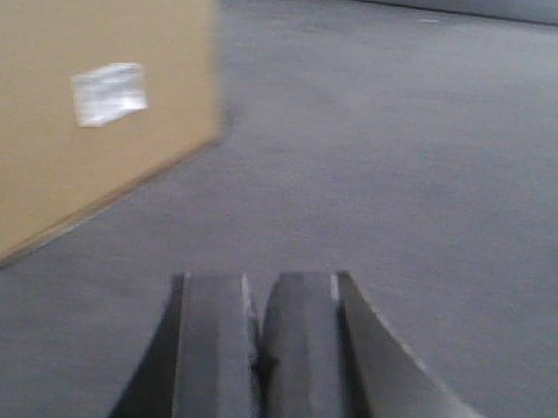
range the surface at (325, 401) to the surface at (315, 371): 5 mm.
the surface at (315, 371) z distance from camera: 93 mm.
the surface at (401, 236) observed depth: 451 mm.
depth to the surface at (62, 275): 406 mm.
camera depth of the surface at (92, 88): 419 mm.
